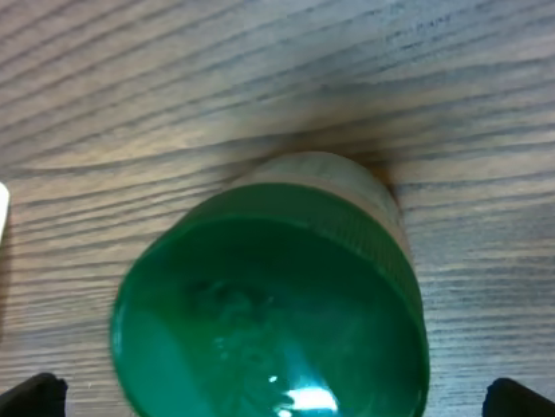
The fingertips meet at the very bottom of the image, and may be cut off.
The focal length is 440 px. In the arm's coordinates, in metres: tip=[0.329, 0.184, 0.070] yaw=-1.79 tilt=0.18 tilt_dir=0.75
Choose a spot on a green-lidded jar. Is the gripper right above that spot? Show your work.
Green-lidded jar: pixel (270, 354)
Spot straight below the gripper: (284, 398)
Offset right in the picture: about -0.001 m
Offset up in the picture: about 0.015 m
Picture right, in the arm's axes = (cos(yaw), sin(yaw)) = (cos(-1.79), sin(-1.79)) = (-0.217, -0.976)
Picture up, in the arm's axes = (-sin(yaw), cos(yaw)) = (0.976, -0.217)
Move = offset right * picture right + offset up * picture up = -0.001 * (-0.217, -0.976) + 0.015 * (0.976, -0.217) = (0.015, -0.002) m
Goal = tip + move = (0.329, 0.184) + (0.015, -0.002) = (0.344, 0.182) m
Length of the move = sqrt(0.015^2 + (-0.002)^2) = 0.015 m
Lined up (within 0.02 m)? 0.015 < 0.02, so yes
